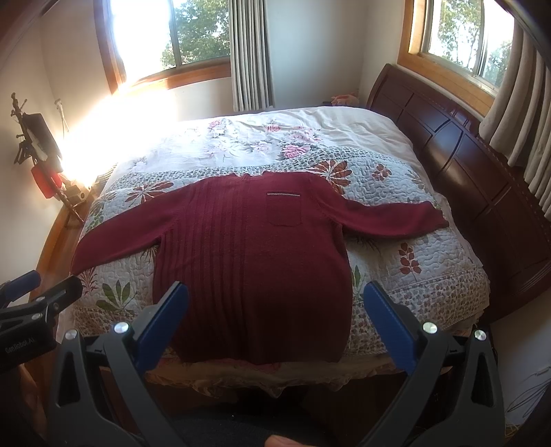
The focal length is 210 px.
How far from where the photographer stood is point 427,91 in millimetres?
862

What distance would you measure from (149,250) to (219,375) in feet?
1.52

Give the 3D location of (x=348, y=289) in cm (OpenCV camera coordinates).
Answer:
(16.2, 14.3, 44.3)

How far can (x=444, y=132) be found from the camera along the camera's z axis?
798 mm

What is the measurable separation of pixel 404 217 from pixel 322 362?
49.3 cm

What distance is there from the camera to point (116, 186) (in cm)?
68.1

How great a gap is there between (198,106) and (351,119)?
1557mm

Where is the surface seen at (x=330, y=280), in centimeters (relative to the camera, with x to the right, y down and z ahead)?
(11.8, 11.9, 44.2)

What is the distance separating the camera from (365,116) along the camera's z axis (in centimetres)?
112.6

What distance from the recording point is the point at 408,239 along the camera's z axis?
0.52 m

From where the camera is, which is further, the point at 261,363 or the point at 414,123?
the point at 414,123

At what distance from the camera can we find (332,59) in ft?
5.06

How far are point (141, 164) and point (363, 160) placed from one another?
1287mm

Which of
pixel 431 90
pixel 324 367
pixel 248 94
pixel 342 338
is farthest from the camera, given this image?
pixel 248 94

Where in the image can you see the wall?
(103,113)

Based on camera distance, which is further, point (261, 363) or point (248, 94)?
point (248, 94)

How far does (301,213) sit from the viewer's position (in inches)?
20.60

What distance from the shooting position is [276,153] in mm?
1060
